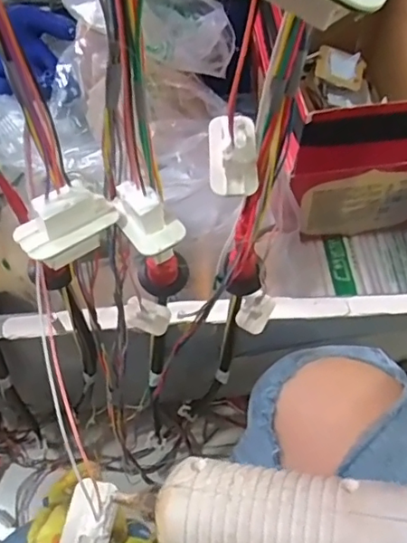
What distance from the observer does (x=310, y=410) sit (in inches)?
14.69

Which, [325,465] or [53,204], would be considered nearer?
[53,204]

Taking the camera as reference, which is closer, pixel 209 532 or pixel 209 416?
pixel 209 532

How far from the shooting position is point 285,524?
193mm

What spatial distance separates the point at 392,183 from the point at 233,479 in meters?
0.447

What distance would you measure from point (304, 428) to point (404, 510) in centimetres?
18.9

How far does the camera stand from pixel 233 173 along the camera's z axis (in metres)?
0.250

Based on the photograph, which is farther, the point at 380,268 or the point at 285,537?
the point at 380,268

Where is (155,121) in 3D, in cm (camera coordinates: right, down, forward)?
(-5.4, -16.7, 60.8)

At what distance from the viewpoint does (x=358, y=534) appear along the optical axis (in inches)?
7.29

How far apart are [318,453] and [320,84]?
1.675ft

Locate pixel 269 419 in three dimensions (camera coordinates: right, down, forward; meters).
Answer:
(0.046, 0.103, 0.387)

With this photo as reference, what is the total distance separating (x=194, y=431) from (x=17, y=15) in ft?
1.871

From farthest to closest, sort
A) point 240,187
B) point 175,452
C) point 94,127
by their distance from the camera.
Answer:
1. point 175,452
2. point 94,127
3. point 240,187

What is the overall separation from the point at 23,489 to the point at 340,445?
1.669 feet

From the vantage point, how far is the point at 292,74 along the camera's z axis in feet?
0.674

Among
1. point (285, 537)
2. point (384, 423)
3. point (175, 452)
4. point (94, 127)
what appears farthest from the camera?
point (175, 452)

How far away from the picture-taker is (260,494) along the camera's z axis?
0.661 feet

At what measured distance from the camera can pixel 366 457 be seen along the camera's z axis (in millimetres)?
353

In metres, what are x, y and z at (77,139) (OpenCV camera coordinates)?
(-0.144, -0.150, 0.621)

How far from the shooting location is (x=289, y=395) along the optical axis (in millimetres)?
385

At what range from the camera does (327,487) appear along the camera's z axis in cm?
20.0

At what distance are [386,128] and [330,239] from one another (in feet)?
0.633
